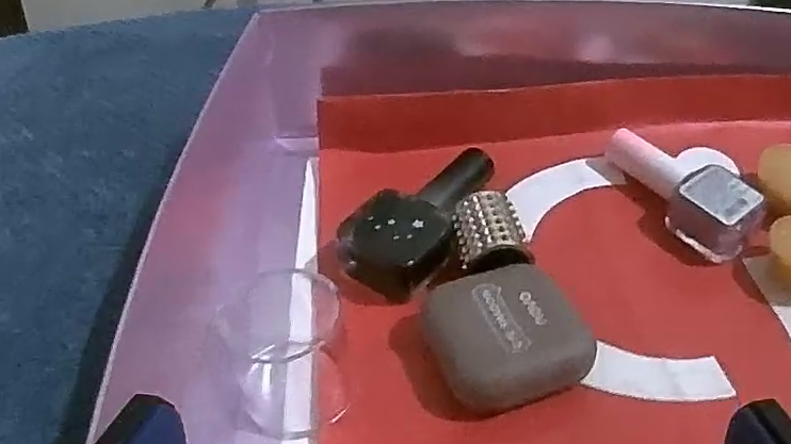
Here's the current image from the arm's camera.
1. Poking the nail polish bottle seen at 713,207 so it moves toward the image's vertical centre line: left or right side?
right
2. Moving sideways at a steady speed, the nail polish bottle seen at 713,207 would exit the picture slowest by heading which way, left or right?
left
